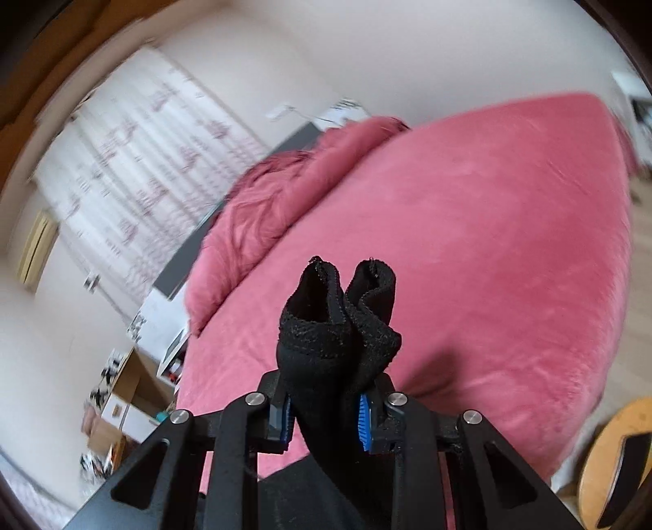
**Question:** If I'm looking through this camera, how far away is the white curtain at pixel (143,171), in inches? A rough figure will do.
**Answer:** 56 in

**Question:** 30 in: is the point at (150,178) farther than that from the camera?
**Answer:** Yes

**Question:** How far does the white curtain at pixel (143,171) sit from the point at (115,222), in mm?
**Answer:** 465 mm

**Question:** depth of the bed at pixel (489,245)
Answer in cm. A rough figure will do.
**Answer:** 32 cm

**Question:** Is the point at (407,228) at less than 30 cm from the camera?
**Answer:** No

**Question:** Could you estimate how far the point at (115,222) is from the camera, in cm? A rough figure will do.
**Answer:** 144 cm

